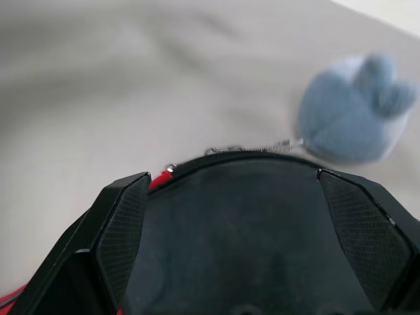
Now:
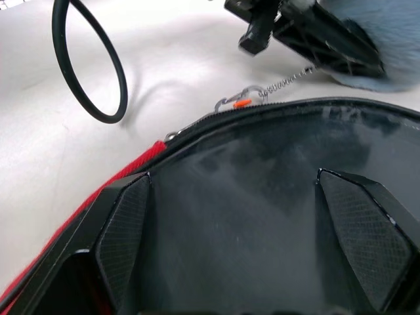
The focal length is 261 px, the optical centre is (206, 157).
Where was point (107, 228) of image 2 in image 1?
on the gripper
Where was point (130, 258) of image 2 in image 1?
on the gripper
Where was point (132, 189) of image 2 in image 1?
on the gripper
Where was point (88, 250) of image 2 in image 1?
on the gripper
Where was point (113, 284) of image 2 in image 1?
on the gripper
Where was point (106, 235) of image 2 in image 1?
on the gripper
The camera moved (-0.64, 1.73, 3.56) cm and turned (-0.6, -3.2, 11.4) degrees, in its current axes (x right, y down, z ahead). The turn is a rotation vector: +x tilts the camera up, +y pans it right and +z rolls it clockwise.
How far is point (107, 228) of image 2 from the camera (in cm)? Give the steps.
In image 1: it moves with the camera, so can't triangulate
Depth ≈ 6.4 cm
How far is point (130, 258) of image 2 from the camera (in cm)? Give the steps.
In image 1: it moves with the camera, so can't triangulate
Depth ≈ 7.7 cm
